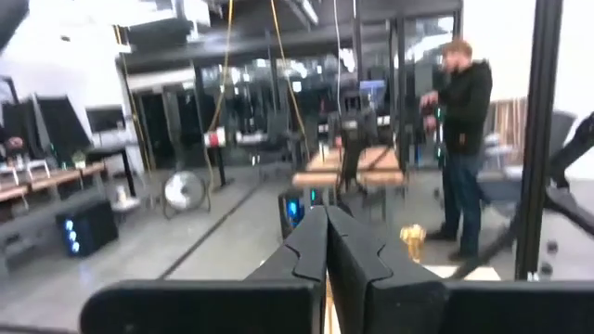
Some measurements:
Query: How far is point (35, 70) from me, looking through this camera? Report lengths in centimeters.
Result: 405.2 centimeters
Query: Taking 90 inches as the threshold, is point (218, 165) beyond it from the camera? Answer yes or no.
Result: Yes
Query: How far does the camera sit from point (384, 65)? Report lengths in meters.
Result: 4.317 meters
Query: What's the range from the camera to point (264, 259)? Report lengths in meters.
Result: 2.780 meters
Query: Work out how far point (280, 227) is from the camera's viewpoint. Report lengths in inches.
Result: 131.4 inches
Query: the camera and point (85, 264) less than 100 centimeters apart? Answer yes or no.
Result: No
